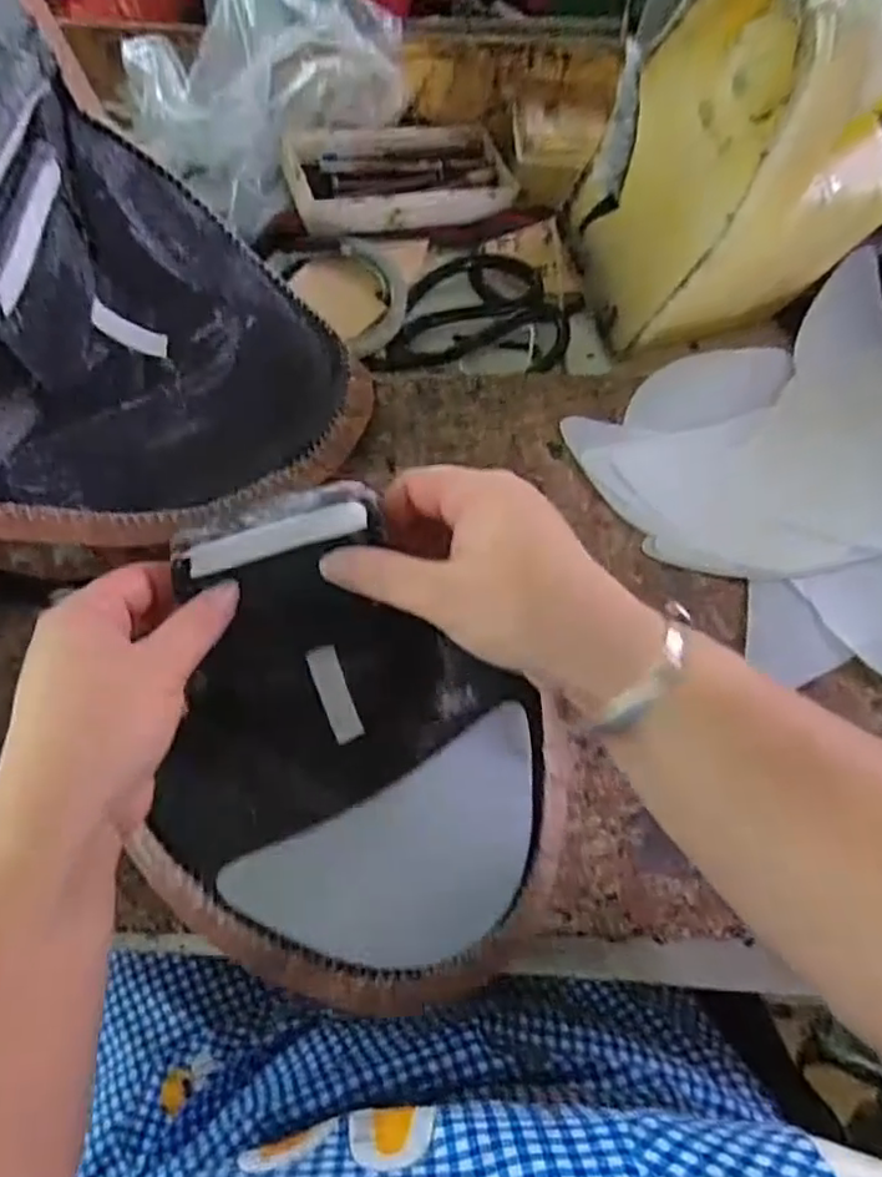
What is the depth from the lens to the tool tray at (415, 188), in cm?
50.6
